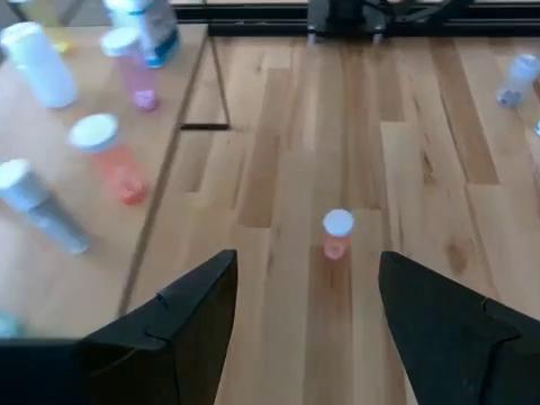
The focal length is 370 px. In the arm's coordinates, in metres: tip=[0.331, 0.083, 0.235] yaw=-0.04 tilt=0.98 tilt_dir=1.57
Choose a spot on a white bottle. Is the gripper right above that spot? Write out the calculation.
White bottle: pixel (24, 43)
Where the gripper would land: (313, 399)
Offset right in the picture ≈ -0.209 m
Offset up in the picture ≈ 0.212 m
Picture right, in the arm's axes = (cos(yaw), sin(yaw)) = (cos(-0.04), sin(-0.04)) = (0.999, -0.040)
Picture up, in the arm's axes = (-sin(yaw), cos(yaw)) = (0.040, 0.999)
Move = offset right · picture right + offset up · picture up = -0.209 · (0.999, -0.040) + 0.212 · (0.040, 0.999) = (-0.200, 0.220) m
Goal = tip + move = (0.331, 0.083) + (-0.200, 0.220) = (0.131, 0.303) m
Length of the move = √((-0.200)² + 0.220²) = 0.297 m
Lined up (within 0.02 m)? 0.297 ≥ 0.02, so no
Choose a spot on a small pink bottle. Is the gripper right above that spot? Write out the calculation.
Small pink bottle: pixel (120, 39)
Where the gripper would land: (313, 399)
Offset right in the picture ≈ -0.128 m
Offset up in the picture ≈ 0.200 m
Picture right, in the arm's axes = (cos(yaw), sin(yaw)) = (cos(-0.04), sin(-0.04)) = (0.999, -0.040)
Picture up, in the arm's axes = (-sin(yaw), cos(yaw)) = (0.040, 0.999)
Move = offset right · picture right + offset up · picture up = -0.128 · (0.999, -0.040) + 0.200 · (0.040, 0.999) = (-0.120, 0.205) m
Goal = tip + move = (0.331, 0.083) + (-0.120, 0.205) = (0.211, 0.288) m
Length of the move = √((-0.120)² + 0.205²) = 0.238 m
Lined up (within 0.02 m)? 0.238 ≥ 0.02, so no
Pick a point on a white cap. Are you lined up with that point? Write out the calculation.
White cap: pixel (339, 219)
Where the gripper would land: (313, 399)
Offset right in the picture ≈ 0.030 m
Offset up in the picture ≈ 0.139 m
Picture right, in the arm's axes = (cos(yaw), sin(yaw)) = (cos(-0.04), sin(-0.04)) = (0.999, -0.040)
Picture up, in the arm's axes = (-sin(yaw), cos(yaw)) = (0.040, 0.999)
Move = offset right · picture right + offset up · picture up = 0.030 · (0.999, -0.040) + 0.139 · (0.040, 0.999) = (0.036, 0.138) m
Goal = tip + move = (0.331, 0.083) + (0.036, 0.138) = (0.367, 0.221) m
Length of the move = √(0.036² + 0.138²) = 0.143 m
Lined up (within 0.02 m)? 0.143 ≥ 0.02, so no
